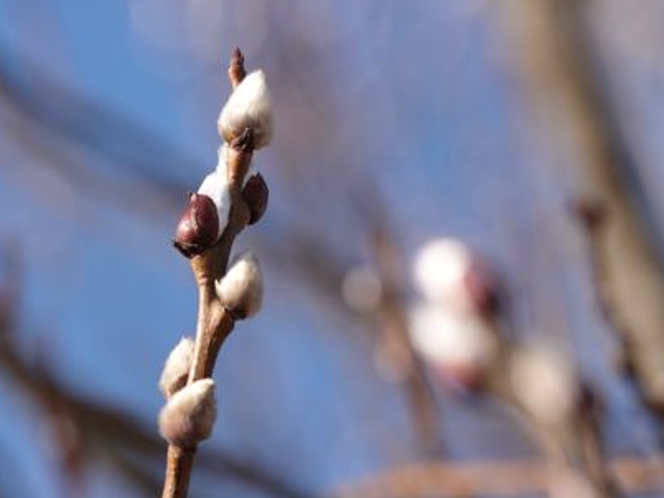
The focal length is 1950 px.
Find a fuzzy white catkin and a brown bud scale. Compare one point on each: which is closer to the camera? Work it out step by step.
Fuzzy white catkin: at (452, 339), depth ≈ 35.2 cm
Brown bud scale: at (196, 226), depth ≈ 22.4 cm
Depths: 22.4 < 35.2
Closer to the camera: brown bud scale
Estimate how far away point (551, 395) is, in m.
0.33
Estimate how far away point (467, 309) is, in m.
0.35
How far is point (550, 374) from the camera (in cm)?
33.3
